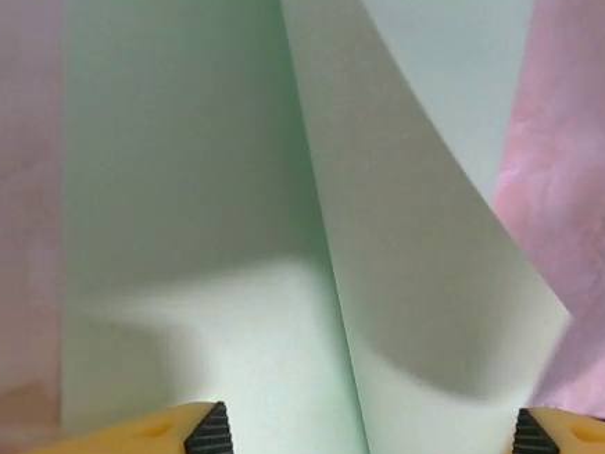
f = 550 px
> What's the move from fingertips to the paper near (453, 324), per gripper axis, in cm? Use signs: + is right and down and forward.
(1.4, -1.4, 1.1)
